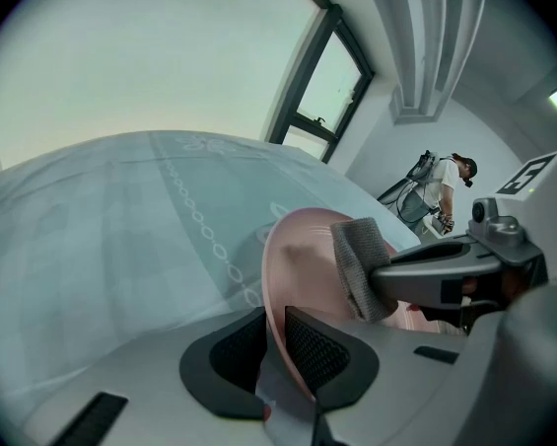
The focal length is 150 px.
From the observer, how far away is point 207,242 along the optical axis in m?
0.138

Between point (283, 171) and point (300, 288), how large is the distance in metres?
0.324

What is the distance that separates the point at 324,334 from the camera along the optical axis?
0.063m

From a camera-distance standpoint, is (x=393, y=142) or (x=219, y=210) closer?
(x=219, y=210)

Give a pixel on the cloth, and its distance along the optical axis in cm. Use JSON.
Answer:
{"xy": [360, 260], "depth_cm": 12.0}

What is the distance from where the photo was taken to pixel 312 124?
1154 mm

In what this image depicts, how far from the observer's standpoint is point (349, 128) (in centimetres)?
141.2

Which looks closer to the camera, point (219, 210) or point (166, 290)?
point (166, 290)

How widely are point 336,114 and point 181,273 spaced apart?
71.17 inches

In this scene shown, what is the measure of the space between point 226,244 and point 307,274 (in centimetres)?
8.8

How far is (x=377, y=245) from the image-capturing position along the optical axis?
0.117m

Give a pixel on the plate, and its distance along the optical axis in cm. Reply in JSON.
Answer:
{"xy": [301, 266], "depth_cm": 14.7}

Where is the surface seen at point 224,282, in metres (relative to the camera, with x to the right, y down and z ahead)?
(-0.046, 0.050, 0.115)

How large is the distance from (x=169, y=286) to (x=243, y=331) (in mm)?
70

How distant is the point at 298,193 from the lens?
30.9 cm

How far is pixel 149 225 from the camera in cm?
12.3

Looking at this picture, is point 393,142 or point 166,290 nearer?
point 166,290

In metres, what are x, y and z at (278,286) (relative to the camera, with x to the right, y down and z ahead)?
(0.000, 0.055, 0.122)

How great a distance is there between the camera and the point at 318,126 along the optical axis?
1.217m
